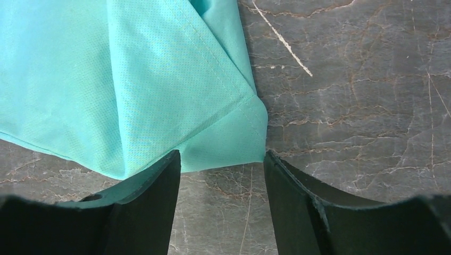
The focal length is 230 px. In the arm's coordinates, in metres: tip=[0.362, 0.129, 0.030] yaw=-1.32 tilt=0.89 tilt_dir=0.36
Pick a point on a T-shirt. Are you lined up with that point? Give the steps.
T-shirt: at (122, 79)
Spot straight below the gripper: (223, 152)
Offset right in the picture ~ -0.065 m
Offset up in the picture ~ 0.049 m
Picture right, in the arm's axes = (cos(yaw), sin(yaw)) = (cos(-1.32), sin(-1.32)) = (0.248, -0.969)
Picture up, in the arm's axes = (-sin(yaw), cos(yaw)) = (0.969, 0.248)
Move = offset right * picture right + offset up * picture up = -0.065 * (0.248, -0.969) + 0.049 * (0.969, 0.248) = (0.031, 0.075) m
Target = tip + move = (0.362, 0.129) + (0.031, 0.075) = (0.393, 0.204) m
Distance to move = sqrt(0.031**2 + 0.075**2) = 0.081 m
Lined up (within 0.02 m)? 0.081 >= 0.02, so no
